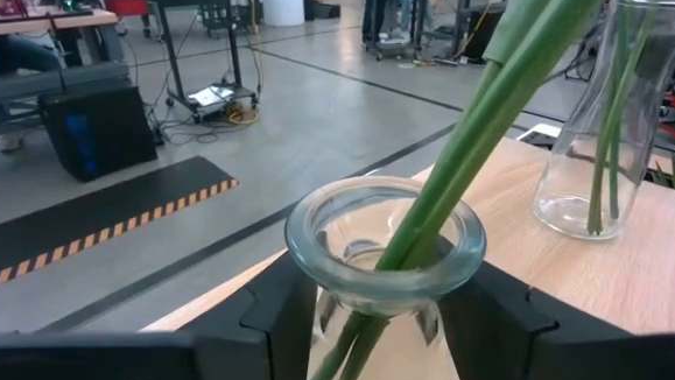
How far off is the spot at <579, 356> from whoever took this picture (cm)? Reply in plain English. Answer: 5 centimeters or so.
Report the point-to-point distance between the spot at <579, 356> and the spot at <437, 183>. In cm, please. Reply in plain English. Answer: 4 centimeters or so.
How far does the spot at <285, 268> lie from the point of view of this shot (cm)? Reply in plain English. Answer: Somewhere near 8 centimeters.
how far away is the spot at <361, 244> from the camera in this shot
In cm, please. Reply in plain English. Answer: It's about 10 centimeters away.
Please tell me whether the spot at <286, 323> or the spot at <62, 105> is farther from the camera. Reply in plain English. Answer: The spot at <62, 105> is deeper.
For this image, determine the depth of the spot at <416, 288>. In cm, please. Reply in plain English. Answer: Roughly 7 centimeters.
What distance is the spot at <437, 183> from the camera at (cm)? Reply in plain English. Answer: Estimated at 7 centimeters.
